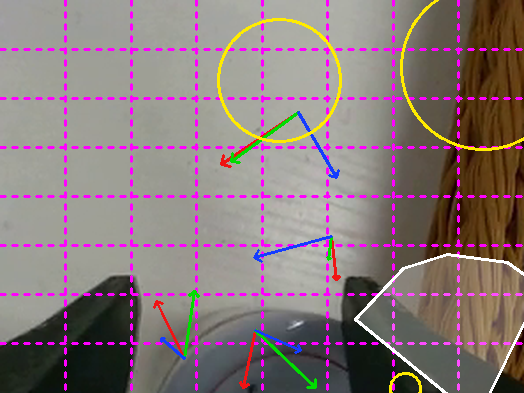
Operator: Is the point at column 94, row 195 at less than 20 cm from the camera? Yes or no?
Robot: no
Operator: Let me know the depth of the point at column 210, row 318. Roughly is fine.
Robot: 24 cm
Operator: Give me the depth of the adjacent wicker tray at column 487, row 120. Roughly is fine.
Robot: 22 cm
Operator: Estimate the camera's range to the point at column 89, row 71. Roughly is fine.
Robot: 25 cm
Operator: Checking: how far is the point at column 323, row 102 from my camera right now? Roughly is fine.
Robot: 26 cm
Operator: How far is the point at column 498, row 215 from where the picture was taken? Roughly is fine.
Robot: 20 cm
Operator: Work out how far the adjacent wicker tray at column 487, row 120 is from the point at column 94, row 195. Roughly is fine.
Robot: 13 cm
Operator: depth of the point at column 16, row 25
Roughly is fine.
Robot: 25 cm
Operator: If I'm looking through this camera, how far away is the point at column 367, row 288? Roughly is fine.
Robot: 13 cm
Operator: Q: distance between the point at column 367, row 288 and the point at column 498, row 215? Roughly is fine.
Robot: 8 cm
